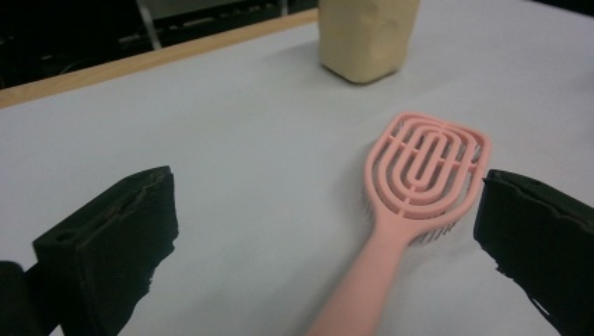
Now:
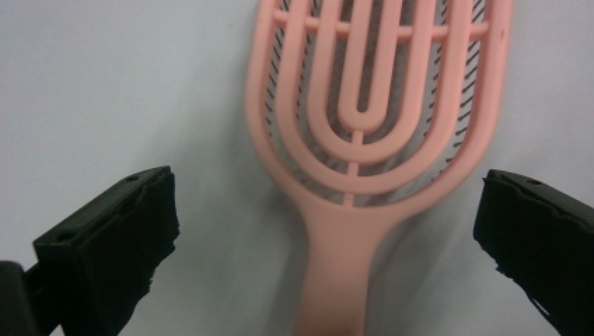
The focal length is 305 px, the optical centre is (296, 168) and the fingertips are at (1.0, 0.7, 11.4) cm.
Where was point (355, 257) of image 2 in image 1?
[398, 239]
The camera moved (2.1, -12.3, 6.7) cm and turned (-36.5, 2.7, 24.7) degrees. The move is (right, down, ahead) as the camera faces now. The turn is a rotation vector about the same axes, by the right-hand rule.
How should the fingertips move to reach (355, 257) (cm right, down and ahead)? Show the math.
In image 1: (398, 239)
Lens distortion: small
Without the rotation = (398, 239) rotated by (36.5, -2.7, -24.7) degrees = (369, -10)
Disparity in y = -10 - 257 = -267 px
Pixels from centre = -10 - 168 = -178 px
Depth = (focal length · move down - pixels from centre · move ahead) / disparity = (305 · (-12.3) - (-178) · 6.7) / (-267) = (-3751.5 - (-1192.6)) / (-267) = -2558.9 / (-267) = 9.6 cm
Right of the camera = (x - centre x) · depth / focal length = (355 - 296) · 9.6 / 305 = 1.9 cm
Down from the camera = (y - centre y) · depth / focal length = (257 - 168) · 9.6 / 305 = 2.8 cm
From the fingertips = (right, down, depth) - fingertips = (1.9, 2.8, 9.6) - (1.0, 0.7, 11.4) = (0.9, 2.1, -1.8) cm
Is that point where the fingertips would close? maybe
